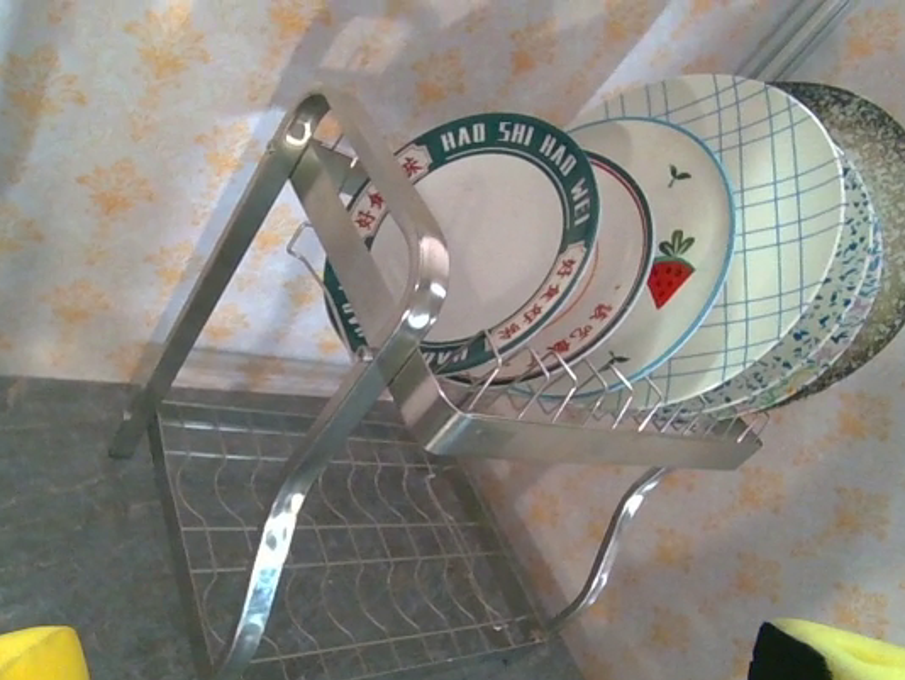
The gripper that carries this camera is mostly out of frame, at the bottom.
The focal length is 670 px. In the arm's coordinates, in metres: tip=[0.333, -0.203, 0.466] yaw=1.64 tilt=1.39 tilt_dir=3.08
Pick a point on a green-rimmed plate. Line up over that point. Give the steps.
Green-rimmed plate: pixel (470, 222)
Where the gripper would land: below the picture
Error right in the picture ~ 0.073 m
Error up in the picture ~ 0.341 m
Picture right, in the arm's axes = (cos(yaw), sin(yaw)) = (cos(1.64), sin(1.64)) = (-0.069, 0.998)
Picture up, in the arm's axes = (-sin(yaw), cos(yaw)) = (-0.998, -0.069)
Move = error right * picture right + error up * picture up = 0.073 * (-0.069, 0.998) + 0.341 * (-0.998, -0.069) = (-0.345, 0.049) m
New position = tip + move = (0.333, -0.203) + (-0.345, 0.049) = (-0.012, -0.154) m
Length of the move = sqrt((-0.345)**2 + 0.049**2) = 0.348 m
Lined up to begin with (within 0.02 m)? 0.348 >= 0.02, so no
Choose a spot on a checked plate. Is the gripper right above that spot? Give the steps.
Checked plate: pixel (783, 187)
Where the gripper would land: below the picture
Error right in the picture ~ 0.230 m
Error up in the picture ~ 0.363 m
Picture right, in the arm's axes = (cos(yaw), sin(yaw)) = (cos(1.64), sin(1.64)) = (-0.069, 0.998)
Picture up, in the arm's axes = (-sin(yaw), cos(yaw)) = (-0.998, -0.069)
Move = error right * picture right + error up * picture up = 0.230 * (-0.069, 0.998) + 0.363 * (-0.998, -0.069) = (-0.378, 0.204) m
New position = tip + move = (0.333, -0.203) + (-0.378, 0.204) = (-0.045, 0.001) m
Length of the move = sqrt((-0.378)**2 + 0.204**2) = 0.430 m
Lined up (within 0.02 m)? 0.430 >= 0.02, so no
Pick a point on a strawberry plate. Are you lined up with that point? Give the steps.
Strawberry plate: pixel (677, 206)
Where the gripper would land: below the picture
Error right in the picture ~ 0.185 m
Error up in the picture ~ 0.367 m
Picture right, in the arm's axes = (cos(yaw), sin(yaw)) = (cos(1.64), sin(1.64)) = (-0.069, 0.998)
Picture up, in the arm's axes = (-sin(yaw), cos(yaw)) = (-0.998, -0.069)
Move = error right * picture right + error up * picture up = 0.185 * (-0.069, 0.998) + 0.367 * (-0.998, -0.069) = (-0.379, 0.159) m
New position = tip + move = (0.333, -0.203) + (-0.379, 0.159) = (-0.046, -0.044) m
Length of the move = sqrt((-0.379)**2 + 0.159**2) = 0.411 m
Lined up (within 0.02 m)? 0.411 >= 0.02, so no
